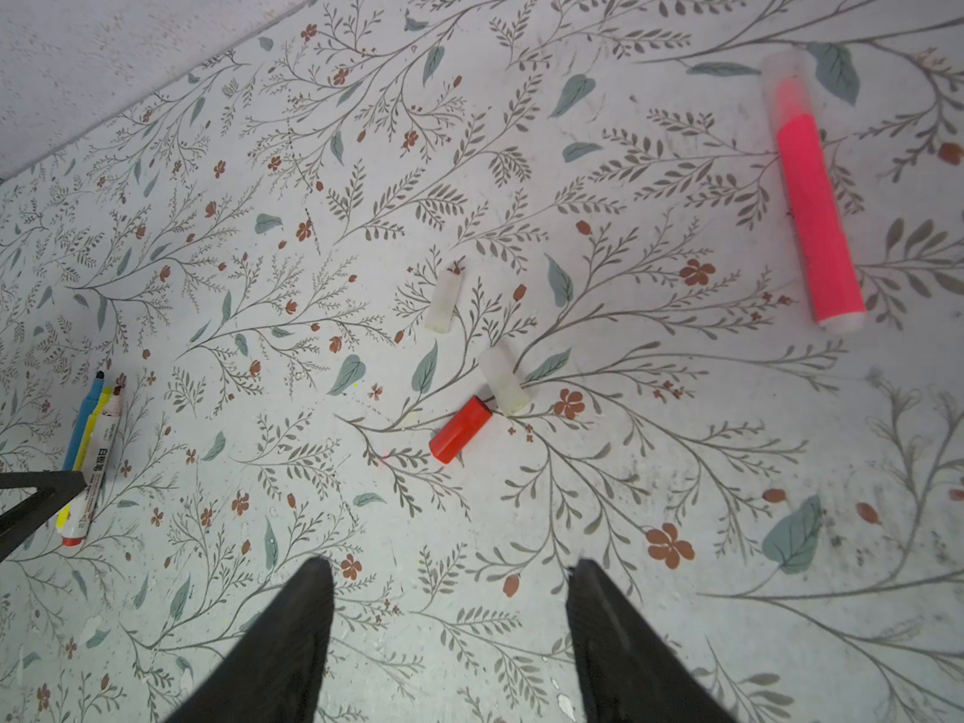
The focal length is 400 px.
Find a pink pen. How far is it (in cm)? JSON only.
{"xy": [830, 275], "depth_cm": 17.5}
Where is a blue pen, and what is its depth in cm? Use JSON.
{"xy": [99, 380], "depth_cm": 38.5}
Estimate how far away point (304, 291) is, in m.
0.314
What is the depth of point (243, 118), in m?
0.390
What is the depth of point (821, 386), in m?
0.179
